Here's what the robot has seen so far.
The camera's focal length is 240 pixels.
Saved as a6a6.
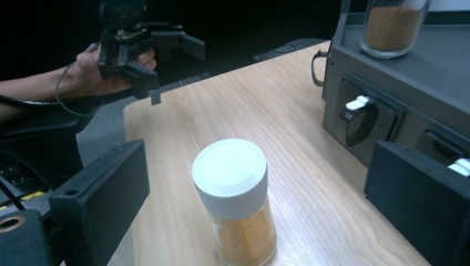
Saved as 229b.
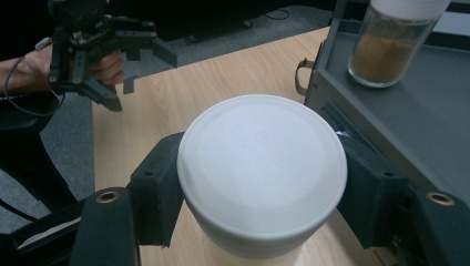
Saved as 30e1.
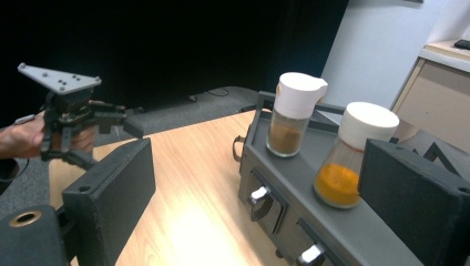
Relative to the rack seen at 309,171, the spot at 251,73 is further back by 158 cm.
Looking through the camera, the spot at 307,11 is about 161 cm away.
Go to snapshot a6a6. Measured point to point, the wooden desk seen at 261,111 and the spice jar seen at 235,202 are 33 cm apart.
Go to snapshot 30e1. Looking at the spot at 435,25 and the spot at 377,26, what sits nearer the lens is the spot at 435,25.
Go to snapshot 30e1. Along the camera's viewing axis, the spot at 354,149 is 28 cm out.
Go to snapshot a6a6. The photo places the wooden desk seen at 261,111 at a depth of 50 cm.
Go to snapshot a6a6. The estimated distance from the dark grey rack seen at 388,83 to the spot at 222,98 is 36 cm.
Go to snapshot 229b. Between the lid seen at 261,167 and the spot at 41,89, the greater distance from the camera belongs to the spot at 41,89.
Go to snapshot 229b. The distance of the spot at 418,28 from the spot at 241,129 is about 25 cm.
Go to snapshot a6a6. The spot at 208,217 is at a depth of 33 cm.
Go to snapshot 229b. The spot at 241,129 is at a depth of 9 cm.
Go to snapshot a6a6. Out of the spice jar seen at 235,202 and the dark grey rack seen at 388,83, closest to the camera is the spice jar.
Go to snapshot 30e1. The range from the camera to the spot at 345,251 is 26 cm.
